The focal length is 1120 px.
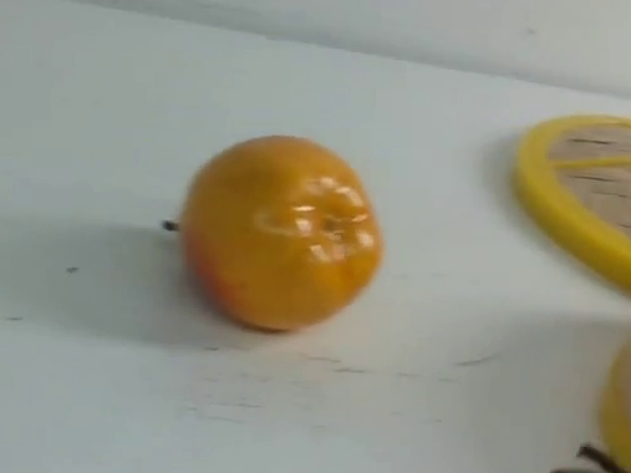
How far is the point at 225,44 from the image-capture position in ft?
2.418

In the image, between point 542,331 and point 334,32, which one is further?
point 334,32

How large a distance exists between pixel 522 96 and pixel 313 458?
18.06 inches

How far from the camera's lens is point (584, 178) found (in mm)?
636

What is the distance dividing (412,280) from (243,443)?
6.38 inches

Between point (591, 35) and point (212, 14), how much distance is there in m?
0.265

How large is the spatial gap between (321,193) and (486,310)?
129mm

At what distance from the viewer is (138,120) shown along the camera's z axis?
1.988 ft

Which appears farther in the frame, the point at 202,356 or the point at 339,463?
the point at 202,356

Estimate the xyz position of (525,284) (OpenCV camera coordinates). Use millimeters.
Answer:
(102, 24, 565)

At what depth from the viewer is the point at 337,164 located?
45.8cm

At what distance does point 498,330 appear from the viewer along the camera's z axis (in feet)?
1.706

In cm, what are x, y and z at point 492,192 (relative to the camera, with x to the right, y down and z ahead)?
(9.8, -2.5, 64.9)

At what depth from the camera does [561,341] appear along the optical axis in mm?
527

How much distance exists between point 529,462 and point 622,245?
0.185 m

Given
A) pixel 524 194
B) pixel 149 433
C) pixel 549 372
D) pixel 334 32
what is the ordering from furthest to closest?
1. pixel 334 32
2. pixel 524 194
3. pixel 549 372
4. pixel 149 433

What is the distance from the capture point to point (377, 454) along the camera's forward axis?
1.370 ft

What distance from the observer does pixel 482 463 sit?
1.414 feet

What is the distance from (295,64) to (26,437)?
41.9 centimetres

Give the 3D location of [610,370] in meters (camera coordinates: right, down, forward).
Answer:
(0.122, 0.056, 0.489)

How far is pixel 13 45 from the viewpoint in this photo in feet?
2.116

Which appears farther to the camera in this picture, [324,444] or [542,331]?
[542,331]

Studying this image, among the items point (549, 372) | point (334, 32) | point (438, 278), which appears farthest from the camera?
point (334, 32)
